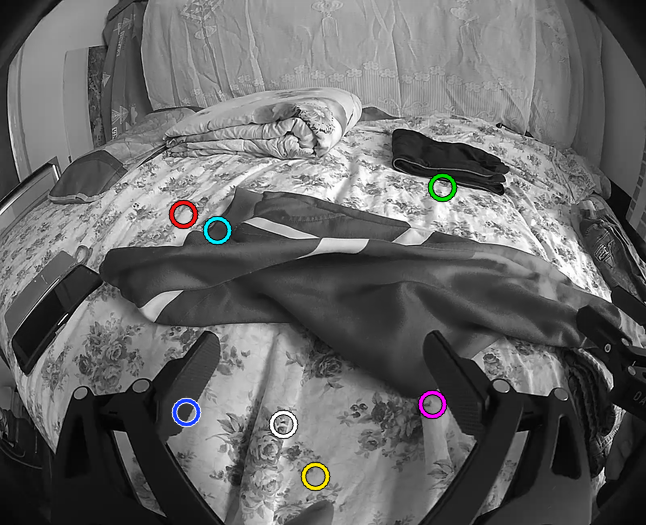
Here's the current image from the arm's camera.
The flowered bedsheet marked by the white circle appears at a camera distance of 126 mm.
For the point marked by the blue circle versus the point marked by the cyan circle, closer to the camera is the point marked by the blue circle.
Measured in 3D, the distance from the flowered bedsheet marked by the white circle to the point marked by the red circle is 293 mm.
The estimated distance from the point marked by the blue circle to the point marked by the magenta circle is 147 mm.
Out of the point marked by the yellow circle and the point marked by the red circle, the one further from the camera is the point marked by the red circle.
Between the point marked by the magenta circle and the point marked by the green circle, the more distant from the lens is the point marked by the green circle.
